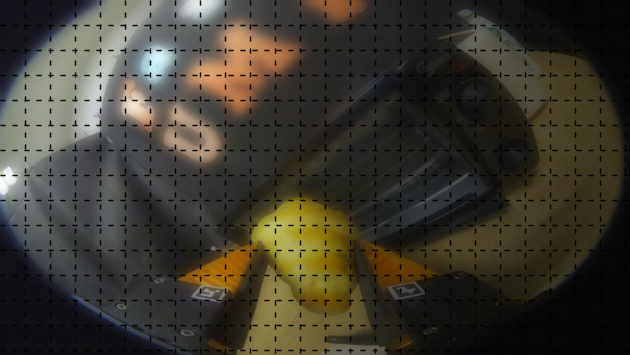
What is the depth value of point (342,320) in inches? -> Looks like 8.7 in.
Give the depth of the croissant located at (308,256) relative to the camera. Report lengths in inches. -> Close to 4.6 in.
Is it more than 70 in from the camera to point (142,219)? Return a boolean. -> false
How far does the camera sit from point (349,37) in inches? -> Maybe 20.2 in.
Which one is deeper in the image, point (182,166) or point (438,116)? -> The farther one is point (182,166).
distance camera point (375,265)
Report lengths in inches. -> The depth is 4.1 in.
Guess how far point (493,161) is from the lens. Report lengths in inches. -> It's about 5.4 in away.
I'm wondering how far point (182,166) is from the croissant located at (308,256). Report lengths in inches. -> Roughly 39.9 in in a straight line.
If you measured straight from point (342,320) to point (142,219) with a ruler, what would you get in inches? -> It's about 42.2 in.
